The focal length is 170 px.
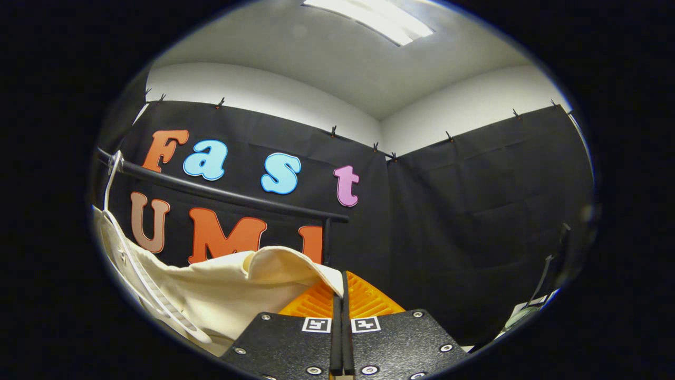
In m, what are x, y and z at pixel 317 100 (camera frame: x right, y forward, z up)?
(-0.239, 1.590, 1.173)

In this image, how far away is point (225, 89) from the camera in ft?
3.011

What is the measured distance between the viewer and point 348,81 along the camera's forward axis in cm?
158.0

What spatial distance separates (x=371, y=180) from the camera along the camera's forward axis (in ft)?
3.873

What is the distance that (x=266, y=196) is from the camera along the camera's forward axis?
0.798 m

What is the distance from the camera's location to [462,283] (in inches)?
25.26

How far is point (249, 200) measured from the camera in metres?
0.229

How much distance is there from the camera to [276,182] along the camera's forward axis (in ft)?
2.743

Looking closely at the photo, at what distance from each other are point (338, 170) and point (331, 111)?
1104mm

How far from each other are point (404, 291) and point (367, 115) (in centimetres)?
227.6

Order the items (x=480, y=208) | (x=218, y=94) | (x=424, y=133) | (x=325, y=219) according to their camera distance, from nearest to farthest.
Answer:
1. (x=325, y=219)
2. (x=480, y=208)
3. (x=218, y=94)
4. (x=424, y=133)

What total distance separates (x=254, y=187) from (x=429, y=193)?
1.062 meters

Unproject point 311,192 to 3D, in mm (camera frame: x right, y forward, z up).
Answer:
(-149, 922, 9)

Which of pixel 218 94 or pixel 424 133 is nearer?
pixel 218 94

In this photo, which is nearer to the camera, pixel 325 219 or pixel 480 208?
pixel 325 219

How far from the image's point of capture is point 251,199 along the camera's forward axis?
0.231 metres

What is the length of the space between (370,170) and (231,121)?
101.1 cm

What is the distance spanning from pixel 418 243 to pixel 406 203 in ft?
1.082

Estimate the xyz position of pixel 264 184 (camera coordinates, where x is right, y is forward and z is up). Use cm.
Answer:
(-37.8, 80.3, 5.1)

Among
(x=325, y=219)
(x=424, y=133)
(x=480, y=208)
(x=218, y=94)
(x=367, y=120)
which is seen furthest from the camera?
(x=367, y=120)

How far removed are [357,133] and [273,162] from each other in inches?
52.22

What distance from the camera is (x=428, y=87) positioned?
4.559 feet

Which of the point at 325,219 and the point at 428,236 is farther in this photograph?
the point at 428,236
